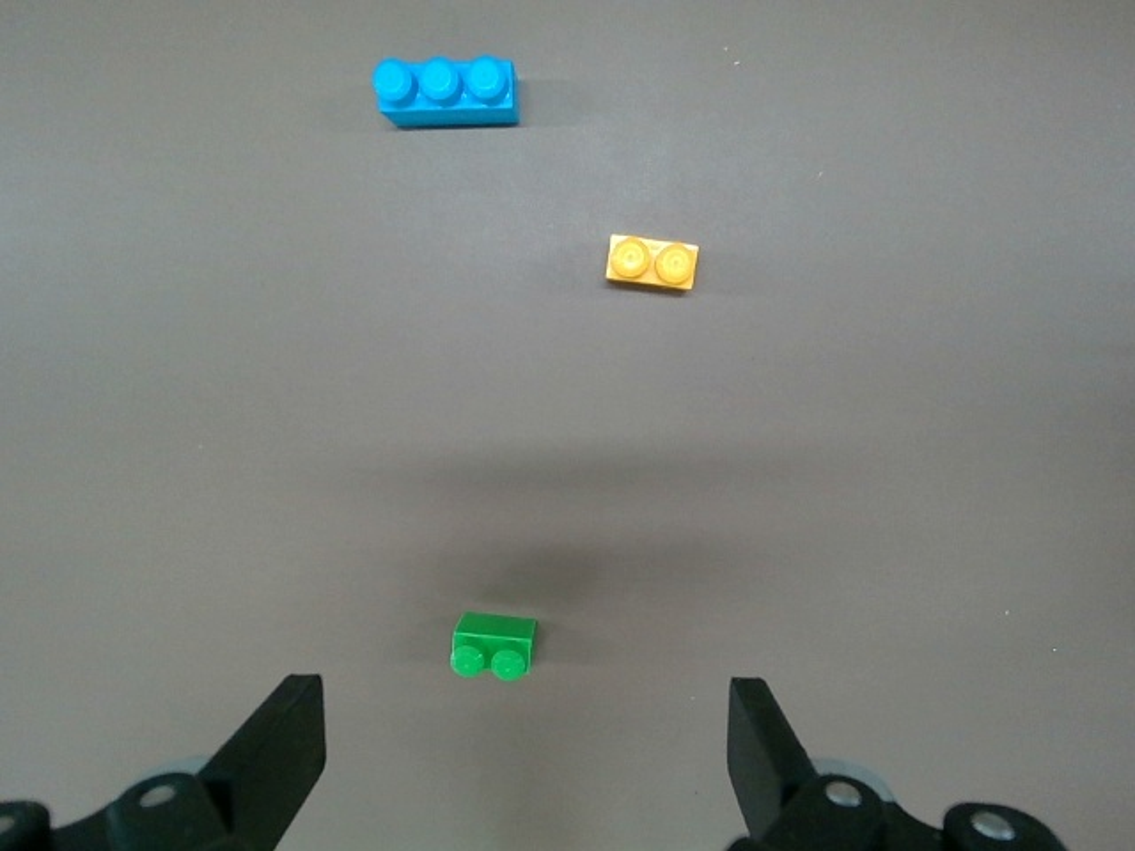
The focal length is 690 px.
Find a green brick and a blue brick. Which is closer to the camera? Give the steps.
Green brick: at (493, 644), depth ≈ 54.6 cm
Blue brick: at (446, 91), depth ≈ 46.2 cm
Comparison: 46.2 < 54.6
Closer to the camera: blue brick
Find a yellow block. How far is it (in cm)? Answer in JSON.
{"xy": [651, 265], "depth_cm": 48.3}
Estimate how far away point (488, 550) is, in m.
0.57
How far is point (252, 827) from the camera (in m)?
0.12
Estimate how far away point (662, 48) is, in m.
0.50
